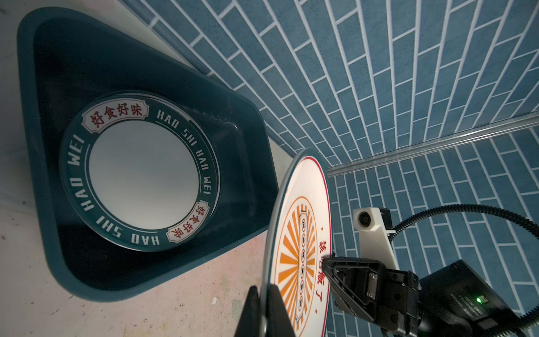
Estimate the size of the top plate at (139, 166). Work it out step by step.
Real span ≈ 18.0 cm
Edge pixels: (89, 226), (189, 116)
Apparent span = √((189 − 89)² + (226 − 116)²) = 149 px
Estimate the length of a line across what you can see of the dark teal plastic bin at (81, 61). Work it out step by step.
Real span ≈ 25.0 cm
Edge pixels: (133, 38), (169, 279)
Apparent span = √((169 − 133)² + (279 − 38)²) = 244 px
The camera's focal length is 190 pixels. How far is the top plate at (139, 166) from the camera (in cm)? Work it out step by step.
Depth = focal length × real span ÷ apparent span = 190 × 18.0 ÷ 149 = 23.0 cm
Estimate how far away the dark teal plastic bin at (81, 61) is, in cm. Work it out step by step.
Depth = focal length × real span ÷ apparent span = 190 × 25.0 ÷ 244 = 19.5 cm
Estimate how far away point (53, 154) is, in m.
0.195
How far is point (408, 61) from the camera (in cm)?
40.2
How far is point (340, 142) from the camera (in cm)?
68.9
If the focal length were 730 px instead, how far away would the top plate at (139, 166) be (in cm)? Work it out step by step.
Depth = focal length × real span ÷ apparent span = 730 × 18.0 ÷ 149 = 88.2 cm
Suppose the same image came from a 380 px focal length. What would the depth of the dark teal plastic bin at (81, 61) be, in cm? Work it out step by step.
Depth = focal length × real span ÷ apparent span = 380 × 25.0 ÷ 244 = 38.9 cm
